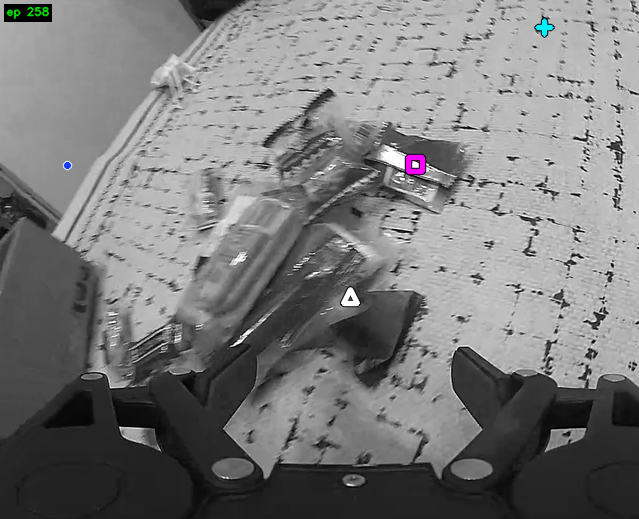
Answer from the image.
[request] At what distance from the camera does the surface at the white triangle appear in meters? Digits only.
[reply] 0.169
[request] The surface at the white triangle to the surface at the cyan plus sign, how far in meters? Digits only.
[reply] 0.277
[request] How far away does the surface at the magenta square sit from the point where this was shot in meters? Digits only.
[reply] 0.224
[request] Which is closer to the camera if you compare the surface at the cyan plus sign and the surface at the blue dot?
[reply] surface at the cyan plus sign
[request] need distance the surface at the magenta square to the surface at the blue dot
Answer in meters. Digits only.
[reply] 1.427
